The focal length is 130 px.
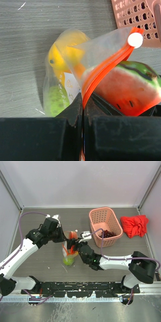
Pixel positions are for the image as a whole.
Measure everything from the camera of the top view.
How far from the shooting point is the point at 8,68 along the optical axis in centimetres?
31.0

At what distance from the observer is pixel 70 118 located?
0.261 ft

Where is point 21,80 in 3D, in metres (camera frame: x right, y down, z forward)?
(-0.144, 0.000, 0.325)

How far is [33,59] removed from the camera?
1.071 feet

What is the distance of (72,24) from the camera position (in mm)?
346

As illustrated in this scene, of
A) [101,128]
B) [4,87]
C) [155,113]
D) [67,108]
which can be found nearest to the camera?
[101,128]

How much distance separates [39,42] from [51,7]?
88 millimetres

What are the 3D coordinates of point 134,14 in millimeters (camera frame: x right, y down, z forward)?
(131, -159, 312)

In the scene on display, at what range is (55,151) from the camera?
0.032 metres

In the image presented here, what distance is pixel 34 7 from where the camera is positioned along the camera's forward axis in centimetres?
30.6

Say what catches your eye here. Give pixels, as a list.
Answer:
- zip-top bag (106,45)
- watermelon slice (132,87)

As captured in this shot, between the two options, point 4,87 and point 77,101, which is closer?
point 77,101

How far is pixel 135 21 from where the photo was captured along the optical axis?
0.320 m

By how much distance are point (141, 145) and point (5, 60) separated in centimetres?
33.6

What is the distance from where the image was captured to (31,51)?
1.054ft

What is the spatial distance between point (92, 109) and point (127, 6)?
1.061ft

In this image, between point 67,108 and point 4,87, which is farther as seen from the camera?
point 4,87

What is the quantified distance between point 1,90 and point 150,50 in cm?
48.7
